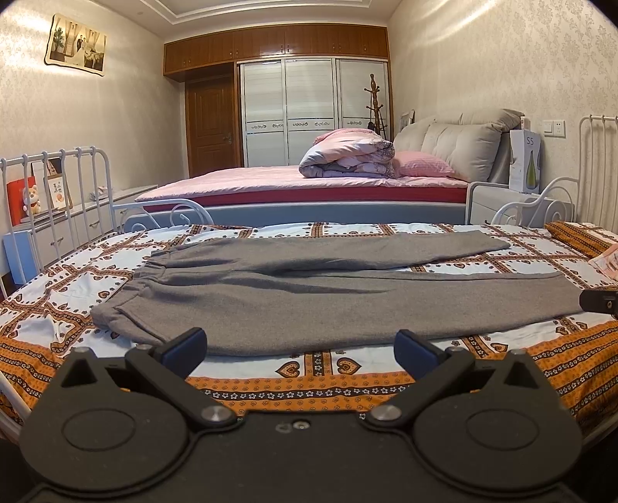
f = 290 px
Query: Where along the depth axis is pixel (204,204), counting from the camera? No need to be exact.
Result: 1.4 metres
Query: Where along the depth axis is pixel (56,285), counting from the camera? No need to be exact.
Result: 0.5 metres
Query: Where along the depth axis is pixel (216,260), counting from the camera? No need to be exact.
Result: 0.5 metres
Query: Where along the depth axis is pixel (315,64), counting from the camera? No need to be exact.
Result: 3.3 metres
Query: Where along the depth axis is pixel (92,179), counting from the camera? No need to be exact.
Result: 2.1 metres
Query: Where along the depth axis is pixel (457,62), counting from the camera? No need to be exact.
Result: 1.7 metres
Query: Find the depth of pixel (126,101). No need to be exact.
Result: 2.6 metres
